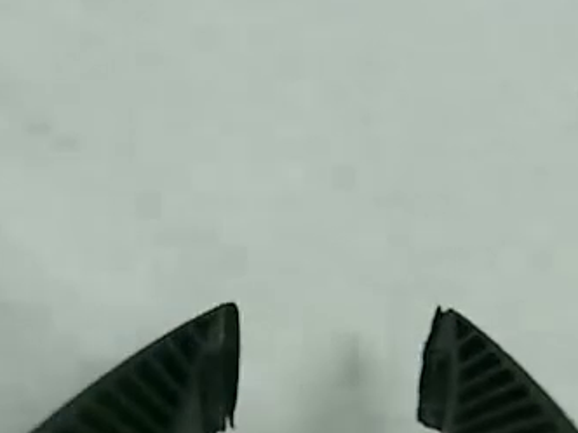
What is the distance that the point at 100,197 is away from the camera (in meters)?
0.161

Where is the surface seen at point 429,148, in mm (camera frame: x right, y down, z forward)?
(28, -14, 159)

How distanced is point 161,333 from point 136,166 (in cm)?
3.5

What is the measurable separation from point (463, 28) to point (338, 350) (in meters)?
0.072

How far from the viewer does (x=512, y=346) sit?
0.485 feet

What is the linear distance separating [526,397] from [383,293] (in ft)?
0.158

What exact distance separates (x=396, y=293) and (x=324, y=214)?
21 millimetres

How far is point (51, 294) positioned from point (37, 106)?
0.133ft

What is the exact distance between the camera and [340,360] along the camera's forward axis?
14.9cm

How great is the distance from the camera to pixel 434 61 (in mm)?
165

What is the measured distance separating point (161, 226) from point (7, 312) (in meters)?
0.035

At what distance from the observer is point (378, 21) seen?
16.8 centimetres

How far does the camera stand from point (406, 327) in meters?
0.150

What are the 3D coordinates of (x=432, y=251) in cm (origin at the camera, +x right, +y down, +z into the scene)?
(2.8, 0.7, 15.4)

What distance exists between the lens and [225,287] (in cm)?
15.4

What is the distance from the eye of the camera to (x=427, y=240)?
0.506 ft

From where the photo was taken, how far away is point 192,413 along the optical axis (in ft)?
0.375

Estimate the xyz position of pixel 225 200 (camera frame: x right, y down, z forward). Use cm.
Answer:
(-1.3, -0.3, 15.9)
